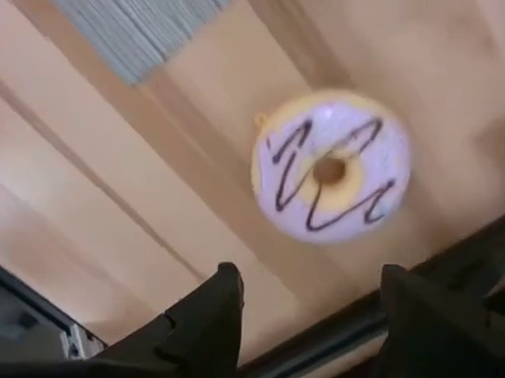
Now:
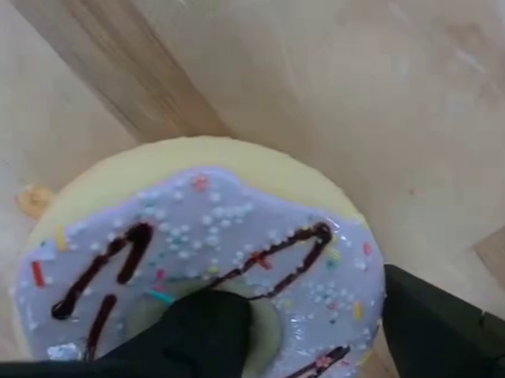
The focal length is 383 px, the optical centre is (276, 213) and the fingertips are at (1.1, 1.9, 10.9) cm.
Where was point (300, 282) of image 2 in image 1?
[370, 145]
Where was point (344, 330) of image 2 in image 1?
[393, 170]
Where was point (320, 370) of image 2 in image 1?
[383, 192]
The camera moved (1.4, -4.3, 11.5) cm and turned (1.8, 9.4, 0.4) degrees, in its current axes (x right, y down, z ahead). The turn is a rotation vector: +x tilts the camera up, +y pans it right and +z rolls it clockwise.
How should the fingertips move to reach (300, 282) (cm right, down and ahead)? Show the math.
In image 1: (370, 145)
Lens distortion: small
With the camera's turn undone = (370, 145) rotated by (-1.8, -9.4, -0.4) degrees = (305, 159)
Parallax in y = 159 - 282 = -123 px
Pixels from centre = 159 - 213 = -54 px
Depth = (focal length * move down - pixels from centre * move ahead) / parallax = (383 * (-4.3) - (-54) * 11.5) / (-123) = (-1646.9 - (-621)) / (-123) = -1025.9 / (-123) = 8.3 cm
Right of the camera = (x - centre x) * depth / focal length = (300 - 276) * 8.3 / 383 = 0.5 cm
Down from the camera = (y - centre y) * depth / focal length = (282 - 213) * 8.3 / 383 = 1.5 cm
Offset = (right, down, depth) - fingertips = (0.5, 1.5, 8.3) - (1.1, 1.9, 10.9) = (-0.6, -0.4, -2.6) cm
Between the fingers? maybe
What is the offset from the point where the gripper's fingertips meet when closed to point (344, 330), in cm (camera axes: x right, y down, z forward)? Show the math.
In image 1: (393, 170)
Lens distortion: small
With the camera's turn undone = (393, 170) rotated by (-1.8, -9.4, -0.4) degrees = (327, 183)
Parallax in y = 183 - 330 = -147 px
Pixels from centre = 183 - 213 = -30 px
Depth = (focal length * move down - pixels from centre * move ahead) / parallax = (383 * (-4.3) - (-30) * 11.5) / (-147) = (-1646.9 - (-345)) / (-147) = -1301.9 / (-147) = 8.9 cm
Right of the camera = (x - centre x) * depth / focal length = (344 - 276) * 8.9 / 383 = 1.6 cm
Down from the camera = (y - centre y) * depth / focal length = (330 - 213) * 8.9 / 383 = 2.7 cm
Offset = (right, down, depth) - fingertips = (1.6, 2.7, 8.9) - (1.1, 1.9, 10.9) = (0.5, 0.8, -2.0) cm
Between the fingers? yes
